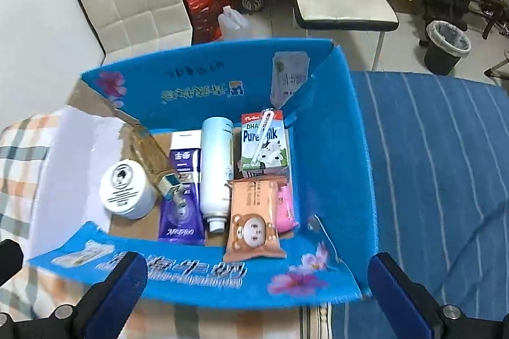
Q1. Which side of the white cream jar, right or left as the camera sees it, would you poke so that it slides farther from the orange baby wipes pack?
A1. Right

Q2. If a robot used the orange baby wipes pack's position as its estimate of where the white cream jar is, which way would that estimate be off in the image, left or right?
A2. Right

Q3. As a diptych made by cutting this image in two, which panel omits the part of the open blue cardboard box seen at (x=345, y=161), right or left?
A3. Left

